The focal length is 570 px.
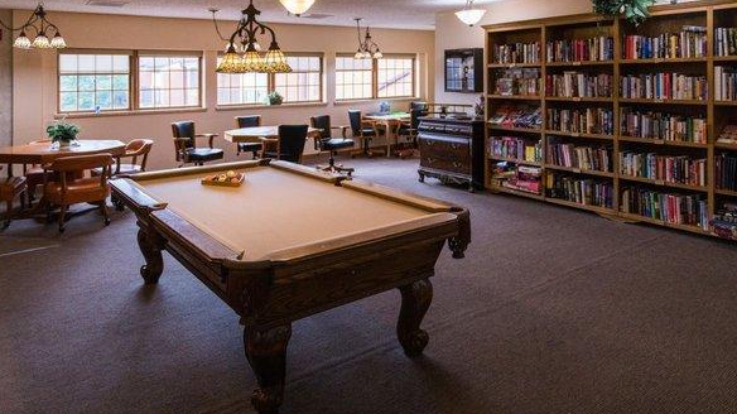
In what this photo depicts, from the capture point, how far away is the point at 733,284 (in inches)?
160

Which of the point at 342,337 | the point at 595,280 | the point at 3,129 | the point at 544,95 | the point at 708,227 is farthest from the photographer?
the point at 3,129

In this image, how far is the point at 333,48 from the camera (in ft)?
36.3

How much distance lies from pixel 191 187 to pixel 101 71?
6080mm

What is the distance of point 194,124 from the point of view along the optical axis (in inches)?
365

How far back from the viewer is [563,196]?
661 centimetres

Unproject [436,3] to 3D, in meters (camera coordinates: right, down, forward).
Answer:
(0.90, -2.71, 7.66)

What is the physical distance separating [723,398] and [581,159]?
405 cm

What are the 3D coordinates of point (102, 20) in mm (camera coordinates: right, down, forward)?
(-3941, -2762, 8527)

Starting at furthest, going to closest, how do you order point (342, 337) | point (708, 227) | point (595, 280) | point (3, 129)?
point (3, 129) → point (708, 227) → point (595, 280) → point (342, 337)

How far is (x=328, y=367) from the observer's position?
296 cm

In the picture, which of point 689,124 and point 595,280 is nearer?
point 595,280

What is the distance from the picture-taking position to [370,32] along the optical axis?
11.4 meters

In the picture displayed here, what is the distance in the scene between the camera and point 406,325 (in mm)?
3034

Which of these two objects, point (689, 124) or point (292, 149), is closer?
point (689, 124)

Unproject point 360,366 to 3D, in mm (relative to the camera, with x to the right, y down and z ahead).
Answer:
(-42, 827, 2974)

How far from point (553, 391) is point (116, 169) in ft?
19.0

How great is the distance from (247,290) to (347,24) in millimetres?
9403

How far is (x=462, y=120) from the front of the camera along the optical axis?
24.9ft

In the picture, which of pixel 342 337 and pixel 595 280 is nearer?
pixel 342 337

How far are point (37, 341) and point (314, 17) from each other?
7331 millimetres

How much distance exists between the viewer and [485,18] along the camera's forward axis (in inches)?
309

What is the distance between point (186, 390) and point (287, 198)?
1.25 m
